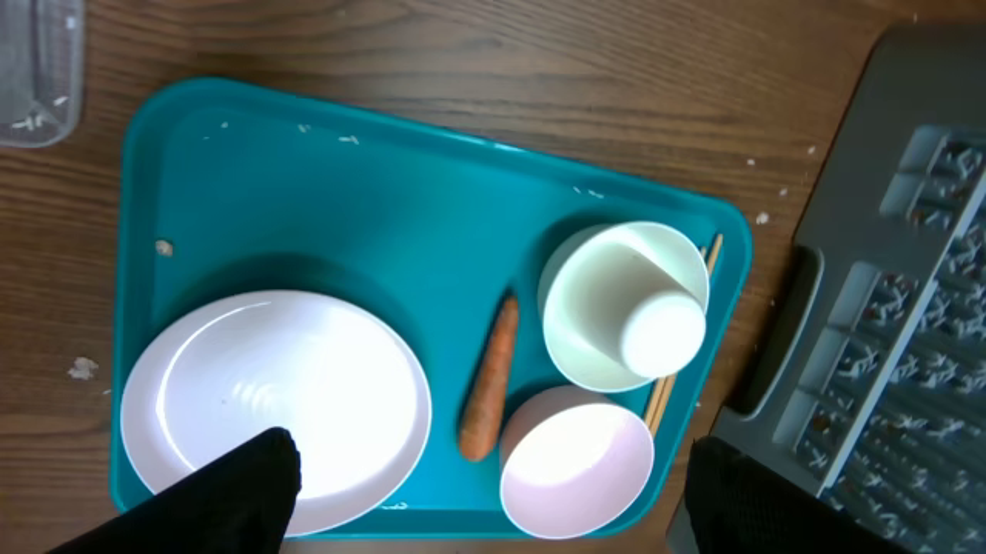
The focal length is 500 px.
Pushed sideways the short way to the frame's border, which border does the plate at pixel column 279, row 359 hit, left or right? left
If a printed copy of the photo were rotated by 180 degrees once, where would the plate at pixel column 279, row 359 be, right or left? right
